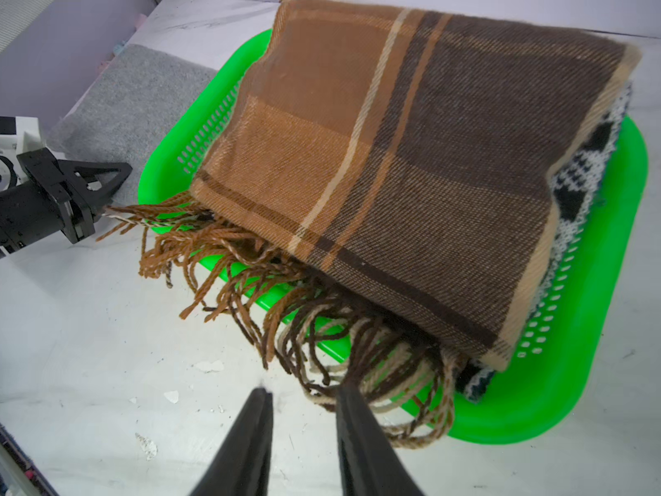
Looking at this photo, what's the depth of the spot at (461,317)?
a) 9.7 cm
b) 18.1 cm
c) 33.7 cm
b) 18.1 cm
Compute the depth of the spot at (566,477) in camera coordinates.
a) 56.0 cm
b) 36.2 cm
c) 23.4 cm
c) 23.4 cm
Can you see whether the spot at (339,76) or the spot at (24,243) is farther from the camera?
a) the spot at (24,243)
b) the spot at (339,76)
a) the spot at (24,243)
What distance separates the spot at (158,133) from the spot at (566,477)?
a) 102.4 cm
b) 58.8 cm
b) 58.8 cm
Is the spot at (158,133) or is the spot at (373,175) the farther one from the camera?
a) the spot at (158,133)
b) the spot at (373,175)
a) the spot at (158,133)
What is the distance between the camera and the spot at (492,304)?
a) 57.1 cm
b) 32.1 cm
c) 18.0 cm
c) 18.0 cm
